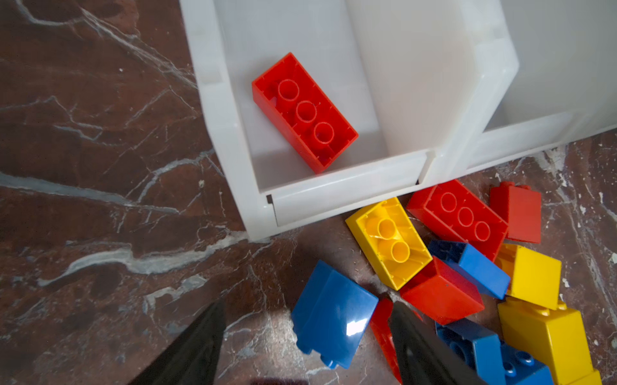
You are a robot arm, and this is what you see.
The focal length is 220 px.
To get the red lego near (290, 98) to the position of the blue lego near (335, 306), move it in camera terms 2.6 cm right, 11.5 cm down and 2.2 cm back.
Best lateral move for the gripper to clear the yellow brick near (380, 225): left.
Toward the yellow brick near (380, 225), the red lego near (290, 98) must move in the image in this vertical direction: down.
